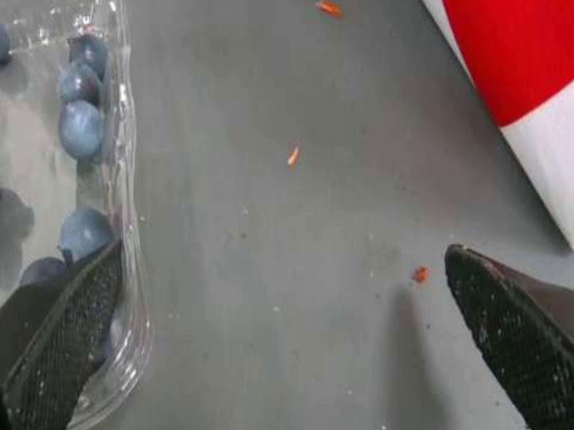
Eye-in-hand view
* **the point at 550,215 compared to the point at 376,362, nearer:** The point at 376,362
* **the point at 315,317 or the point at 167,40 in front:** The point at 315,317
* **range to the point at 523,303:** 93 mm
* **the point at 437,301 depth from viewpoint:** 141 mm
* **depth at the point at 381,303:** 141 mm
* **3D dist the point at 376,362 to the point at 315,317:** 23 mm
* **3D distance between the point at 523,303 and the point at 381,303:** 53 mm
